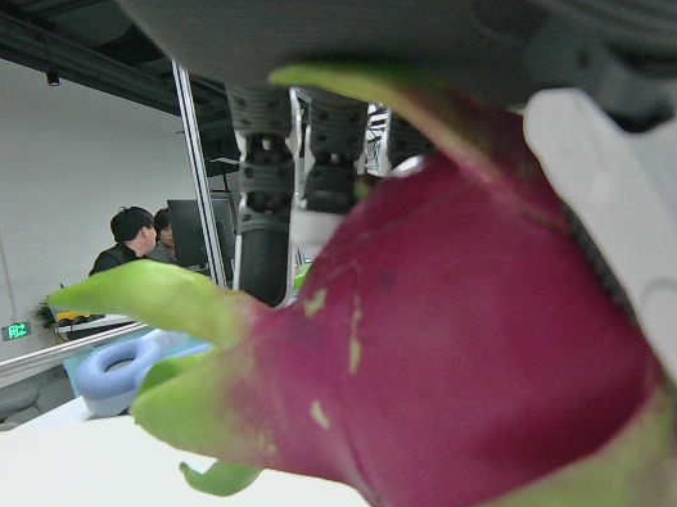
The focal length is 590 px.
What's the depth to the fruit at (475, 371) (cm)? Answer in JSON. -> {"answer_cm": 8.9}
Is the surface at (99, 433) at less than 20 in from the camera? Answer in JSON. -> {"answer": true}
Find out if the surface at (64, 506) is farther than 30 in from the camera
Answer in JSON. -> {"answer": false}
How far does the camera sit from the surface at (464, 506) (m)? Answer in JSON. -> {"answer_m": 0.092}
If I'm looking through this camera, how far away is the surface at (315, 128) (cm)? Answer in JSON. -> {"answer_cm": 17.0}
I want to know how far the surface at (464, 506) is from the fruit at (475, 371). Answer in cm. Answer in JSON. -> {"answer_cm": 2.2}
